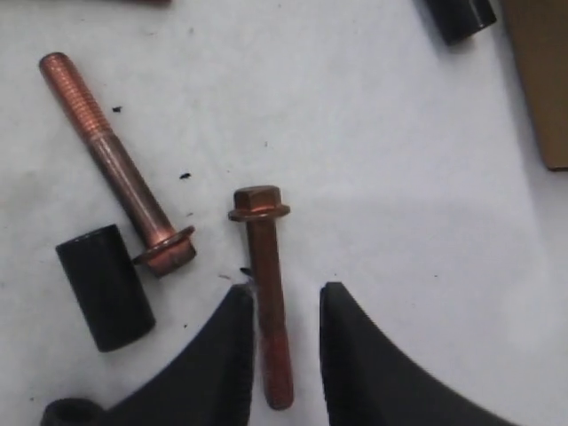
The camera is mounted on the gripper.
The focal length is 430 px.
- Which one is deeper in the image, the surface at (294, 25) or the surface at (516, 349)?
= surface at (516, 349)
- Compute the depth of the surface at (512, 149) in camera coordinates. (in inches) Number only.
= 6.8
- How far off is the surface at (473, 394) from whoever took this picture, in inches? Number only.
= 6.8
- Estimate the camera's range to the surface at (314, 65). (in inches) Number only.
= 6.1
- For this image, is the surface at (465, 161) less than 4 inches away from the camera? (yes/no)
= No.
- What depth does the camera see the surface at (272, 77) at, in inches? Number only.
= 6.0
